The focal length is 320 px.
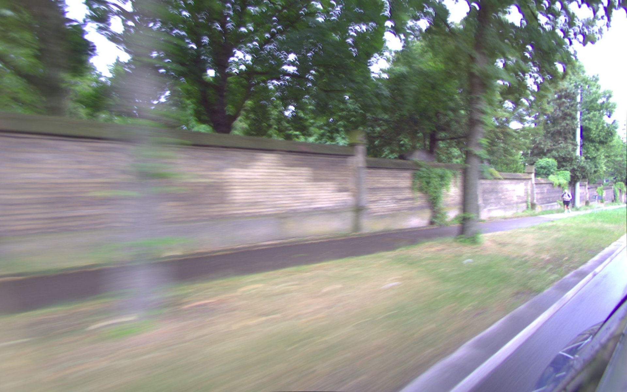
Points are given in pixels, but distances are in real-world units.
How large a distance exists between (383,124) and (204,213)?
1216cm

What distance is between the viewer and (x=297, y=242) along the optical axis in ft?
26.9

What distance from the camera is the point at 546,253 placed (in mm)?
6978

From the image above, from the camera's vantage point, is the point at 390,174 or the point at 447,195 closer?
the point at 390,174

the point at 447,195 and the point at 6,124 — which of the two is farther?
the point at 447,195

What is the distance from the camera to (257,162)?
7.99 m

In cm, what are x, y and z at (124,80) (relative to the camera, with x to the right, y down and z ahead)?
(-166, -97, 292)

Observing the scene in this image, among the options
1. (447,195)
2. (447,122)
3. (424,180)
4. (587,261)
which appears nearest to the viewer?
(587,261)

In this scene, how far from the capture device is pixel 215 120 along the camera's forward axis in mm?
14440

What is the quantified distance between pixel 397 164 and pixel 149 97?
9769 mm

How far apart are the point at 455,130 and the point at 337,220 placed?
982 centimetres

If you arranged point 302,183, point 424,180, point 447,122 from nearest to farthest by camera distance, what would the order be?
1. point 302,183
2. point 424,180
3. point 447,122

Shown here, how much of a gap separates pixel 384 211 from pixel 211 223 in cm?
631

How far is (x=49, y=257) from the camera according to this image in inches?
210

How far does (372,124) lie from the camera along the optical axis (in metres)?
16.5

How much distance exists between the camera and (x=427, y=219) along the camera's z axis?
1299cm

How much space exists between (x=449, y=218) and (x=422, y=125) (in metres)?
4.22

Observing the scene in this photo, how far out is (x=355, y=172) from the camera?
33.5ft

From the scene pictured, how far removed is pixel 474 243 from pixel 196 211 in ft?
21.1

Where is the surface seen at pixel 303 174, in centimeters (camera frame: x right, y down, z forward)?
(-16, -47, 889)

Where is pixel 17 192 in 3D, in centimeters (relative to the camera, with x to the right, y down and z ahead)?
(-462, 0, 513)

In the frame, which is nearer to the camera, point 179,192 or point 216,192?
point 179,192

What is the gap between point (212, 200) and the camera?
7231 millimetres
